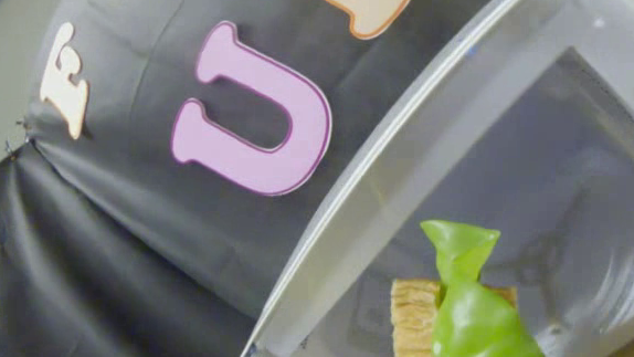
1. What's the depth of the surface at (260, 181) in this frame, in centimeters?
64.6 centimeters
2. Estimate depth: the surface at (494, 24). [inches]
4.6 inches
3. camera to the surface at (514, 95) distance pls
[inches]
4.8 inches
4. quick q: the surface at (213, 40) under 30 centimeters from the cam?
no
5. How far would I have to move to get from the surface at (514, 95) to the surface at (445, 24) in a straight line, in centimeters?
40.6 centimeters
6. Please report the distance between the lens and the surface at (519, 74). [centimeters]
11.8 centimeters
